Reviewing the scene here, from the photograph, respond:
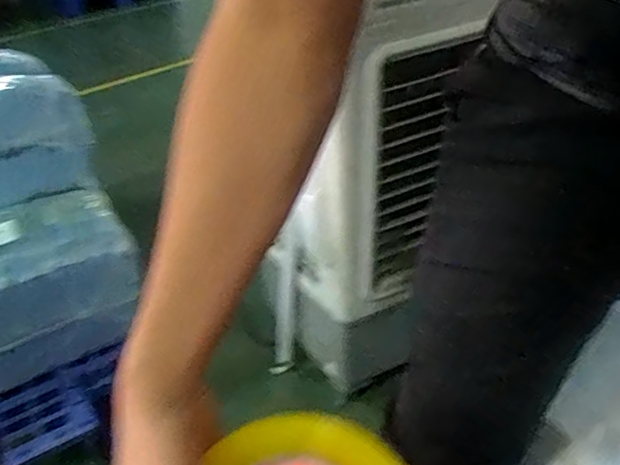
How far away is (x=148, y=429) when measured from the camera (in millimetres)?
294

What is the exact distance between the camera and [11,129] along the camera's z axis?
101.4 centimetres

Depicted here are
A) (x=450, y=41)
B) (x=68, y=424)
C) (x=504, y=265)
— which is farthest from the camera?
(x=68, y=424)

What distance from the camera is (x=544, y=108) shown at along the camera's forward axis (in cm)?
46.5

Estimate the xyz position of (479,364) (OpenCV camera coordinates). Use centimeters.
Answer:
(14.3, 11.4, 48.3)

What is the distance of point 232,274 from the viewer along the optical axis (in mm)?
326

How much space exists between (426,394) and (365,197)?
0.404m

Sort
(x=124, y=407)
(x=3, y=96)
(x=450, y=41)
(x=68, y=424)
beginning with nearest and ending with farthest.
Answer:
(x=124, y=407) → (x=450, y=41) → (x=68, y=424) → (x=3, y=96)

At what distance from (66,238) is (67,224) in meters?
0.059

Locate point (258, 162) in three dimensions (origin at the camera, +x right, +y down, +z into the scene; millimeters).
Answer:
(-31, -41, 315)

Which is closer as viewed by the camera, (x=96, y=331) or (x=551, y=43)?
(x=551, y=43)

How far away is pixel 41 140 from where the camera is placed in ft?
3.491

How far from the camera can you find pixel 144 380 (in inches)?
12.10

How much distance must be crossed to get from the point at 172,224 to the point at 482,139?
302 millimetres

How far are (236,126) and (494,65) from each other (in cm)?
26.7

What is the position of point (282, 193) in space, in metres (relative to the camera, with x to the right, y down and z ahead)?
(-0.017, -0.024, 0.328)

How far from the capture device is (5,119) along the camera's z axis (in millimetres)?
1002

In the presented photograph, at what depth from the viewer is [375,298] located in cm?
94.2

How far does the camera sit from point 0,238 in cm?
94.1

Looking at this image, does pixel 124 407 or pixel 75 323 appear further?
pixel 75 323

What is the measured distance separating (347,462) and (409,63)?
0.597 metres

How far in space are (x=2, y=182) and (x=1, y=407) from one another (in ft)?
1.463

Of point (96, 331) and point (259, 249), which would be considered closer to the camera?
point (259, 249)
